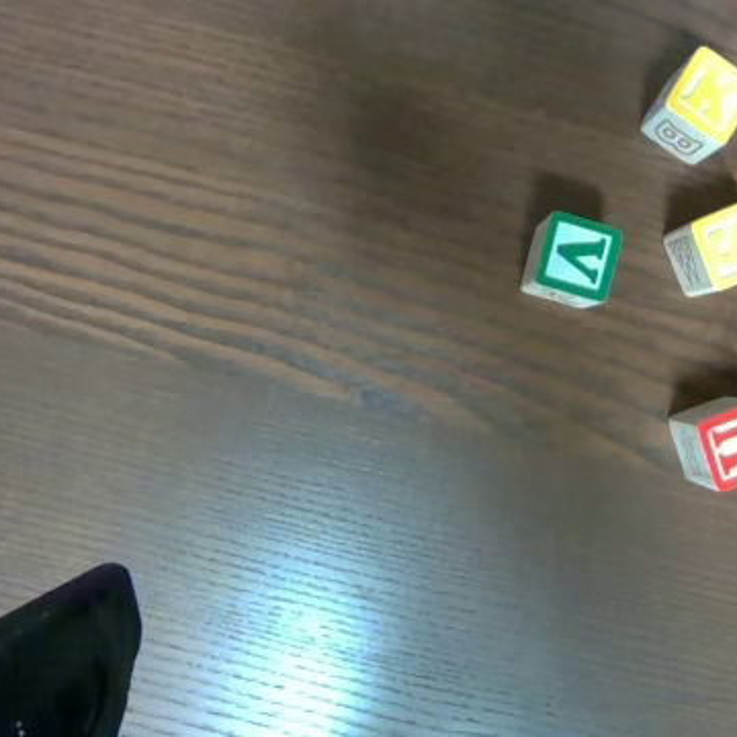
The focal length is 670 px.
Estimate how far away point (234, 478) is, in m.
0.284
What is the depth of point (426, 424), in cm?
29.0
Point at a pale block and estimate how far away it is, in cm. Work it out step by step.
Pixel: (574, 256)
Opposite edges: (560, 301), (585, 219)
Apparent size = √((585 - 560)² + (301 - 219)²) = 86 px
Real size ≈ 3.4 cm
Depth = focal length × real size / apparent size = 670 × 3.4 / 86 = 26.5 cm
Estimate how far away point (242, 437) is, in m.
0.284
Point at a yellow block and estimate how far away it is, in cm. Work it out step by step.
Pixel: (715, 93)
Opposite edges: (692, 124), (732, 65)
Apparent size = √((732 - 692)² + (124 - 65)²) = 71 px
Real size ≈ 2.9 cm
Depth = focal length × real size / apparent size = 670 × 2.9 / 71 = 27.4 cm
